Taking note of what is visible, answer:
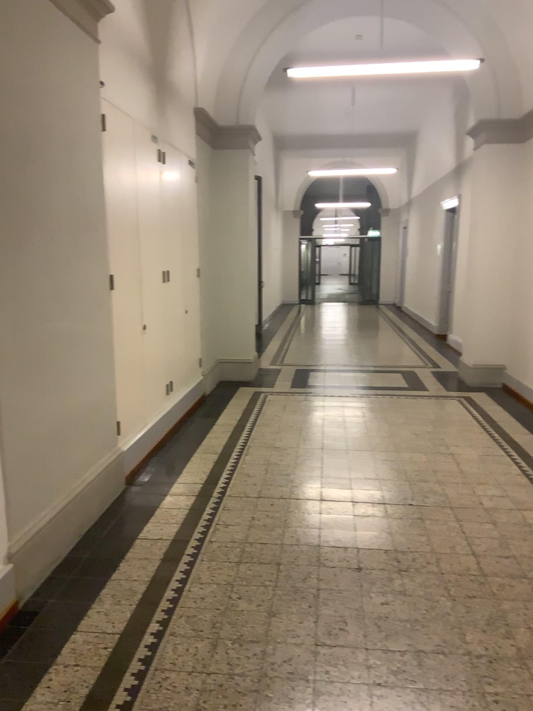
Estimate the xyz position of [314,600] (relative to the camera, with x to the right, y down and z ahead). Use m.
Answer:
(0.22, 1.13, 2.65)

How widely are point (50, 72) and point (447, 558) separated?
10.2ft

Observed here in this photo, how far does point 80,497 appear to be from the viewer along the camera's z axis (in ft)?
10.6

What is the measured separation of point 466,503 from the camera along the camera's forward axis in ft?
12.0

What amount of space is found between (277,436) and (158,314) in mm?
1428

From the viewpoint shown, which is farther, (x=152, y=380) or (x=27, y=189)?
(x=152, y=380)

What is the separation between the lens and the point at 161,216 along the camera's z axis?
4.78 metres

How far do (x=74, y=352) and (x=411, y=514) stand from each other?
2.16 metres

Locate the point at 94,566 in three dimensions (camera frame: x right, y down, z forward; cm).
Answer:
(-85, 108, 291)

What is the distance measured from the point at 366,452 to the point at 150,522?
187 centimetres

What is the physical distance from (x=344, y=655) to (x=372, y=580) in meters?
0.56

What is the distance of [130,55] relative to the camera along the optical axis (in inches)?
160

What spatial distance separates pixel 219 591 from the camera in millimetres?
2715

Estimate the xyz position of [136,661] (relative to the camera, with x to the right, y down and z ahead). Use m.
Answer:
(-0.50, 1.20, 2.26)

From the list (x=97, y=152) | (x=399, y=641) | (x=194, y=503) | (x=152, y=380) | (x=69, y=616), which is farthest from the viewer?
(x=152, y=380)

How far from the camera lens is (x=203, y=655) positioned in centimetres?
229

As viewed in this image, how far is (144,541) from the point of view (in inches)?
125

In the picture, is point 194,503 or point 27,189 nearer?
point 27,189

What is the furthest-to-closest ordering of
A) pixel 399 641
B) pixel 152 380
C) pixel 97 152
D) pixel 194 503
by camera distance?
pixel 152 380, pixel 194 503, pixel 97 152, pixel 399 641

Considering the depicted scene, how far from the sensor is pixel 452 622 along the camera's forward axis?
248cm

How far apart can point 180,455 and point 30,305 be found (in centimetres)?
215

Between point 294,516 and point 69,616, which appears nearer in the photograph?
point 69,616

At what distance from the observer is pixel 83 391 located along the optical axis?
3.31 m
